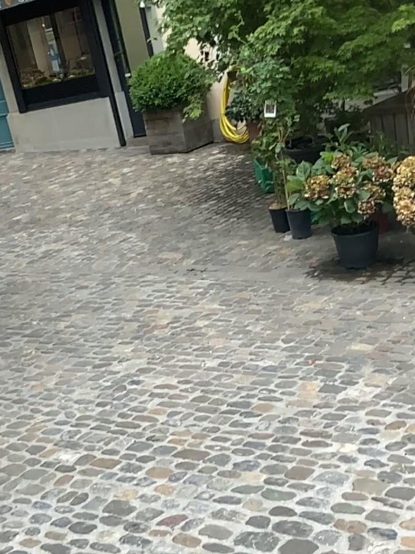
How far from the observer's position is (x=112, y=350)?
16.3 feet

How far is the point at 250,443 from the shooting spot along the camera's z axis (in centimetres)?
359

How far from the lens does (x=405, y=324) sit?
15.1 ft

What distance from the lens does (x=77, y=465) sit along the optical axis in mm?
3678
